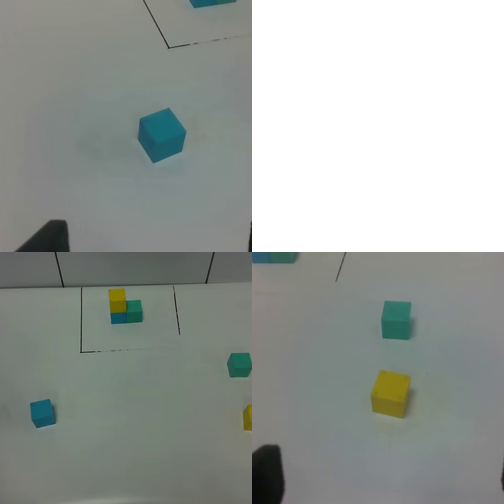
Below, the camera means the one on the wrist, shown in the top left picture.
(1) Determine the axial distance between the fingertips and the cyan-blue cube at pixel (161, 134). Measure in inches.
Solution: 8 inches
